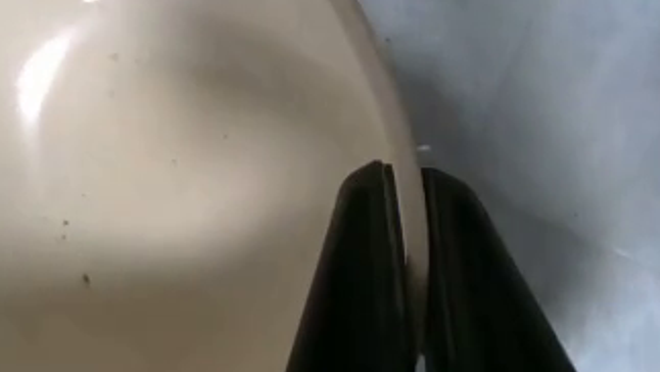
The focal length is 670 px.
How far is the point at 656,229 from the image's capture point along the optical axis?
63.8 centimetres

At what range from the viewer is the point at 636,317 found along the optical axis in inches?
25.62

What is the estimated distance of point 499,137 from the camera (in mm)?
664

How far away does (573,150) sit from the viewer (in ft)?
2.12

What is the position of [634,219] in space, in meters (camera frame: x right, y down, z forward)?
(0.296, 0.033, 0.641)

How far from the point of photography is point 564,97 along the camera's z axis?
642 mm

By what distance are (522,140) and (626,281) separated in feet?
0.57

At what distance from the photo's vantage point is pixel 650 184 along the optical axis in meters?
0.63

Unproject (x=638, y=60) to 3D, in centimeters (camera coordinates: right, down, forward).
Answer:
(28.8, -11.7, 61.9)

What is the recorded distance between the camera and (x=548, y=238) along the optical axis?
0.67m

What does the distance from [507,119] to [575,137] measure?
0.219 feet

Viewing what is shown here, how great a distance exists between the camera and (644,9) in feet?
1.93

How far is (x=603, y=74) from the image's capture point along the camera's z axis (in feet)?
2.06

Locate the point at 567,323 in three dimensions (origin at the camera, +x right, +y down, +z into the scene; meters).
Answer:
(0.240, 0.140, 0.666)
